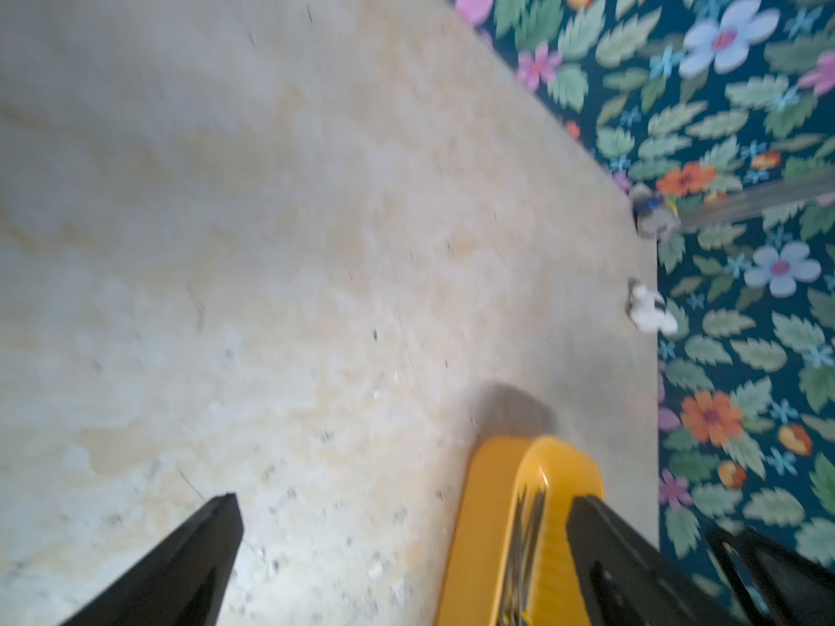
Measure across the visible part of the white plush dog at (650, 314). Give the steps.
Actual span ≈ 10.5 cm
Opposite edges: (631, 284), (662, 334)
Span in pixels = √((662 − 631)² + (334 − 284)²) = 59 px
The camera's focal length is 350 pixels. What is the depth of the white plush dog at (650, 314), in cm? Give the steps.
Distance from the camera = focal length × actual span / span in pixels = 350 × 10.5 / 59 = 62.3 cm
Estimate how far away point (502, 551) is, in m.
0.277
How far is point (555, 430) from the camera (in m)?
0.449
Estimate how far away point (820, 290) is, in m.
0.573
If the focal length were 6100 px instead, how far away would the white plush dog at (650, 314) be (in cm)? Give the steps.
Distance from the camera = focal length × actual span / span in pixels = 6100 × 10.5 / 59 = 1085.6 cm
